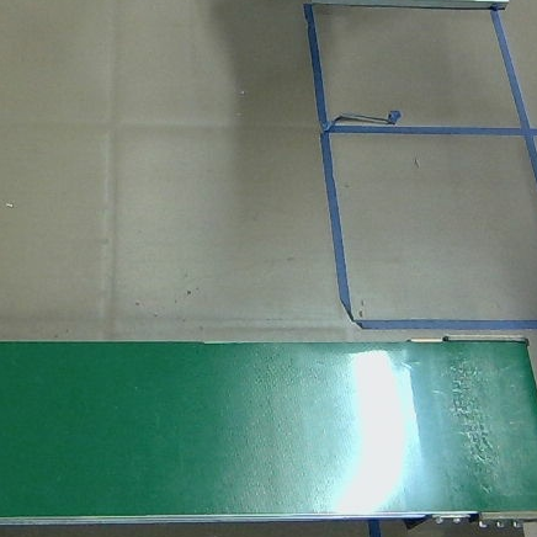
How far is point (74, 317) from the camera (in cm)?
85.5
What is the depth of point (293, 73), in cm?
102.7
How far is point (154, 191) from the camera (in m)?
0.933
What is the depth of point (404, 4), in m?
1.084
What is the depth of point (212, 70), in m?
1.026
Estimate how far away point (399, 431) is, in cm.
74.4
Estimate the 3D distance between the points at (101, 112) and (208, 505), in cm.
46.0
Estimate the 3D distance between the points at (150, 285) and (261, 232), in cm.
13.3
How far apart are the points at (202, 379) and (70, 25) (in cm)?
48.4
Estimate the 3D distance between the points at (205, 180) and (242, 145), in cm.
6.2
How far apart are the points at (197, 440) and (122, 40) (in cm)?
50.3
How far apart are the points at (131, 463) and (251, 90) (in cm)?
47.0
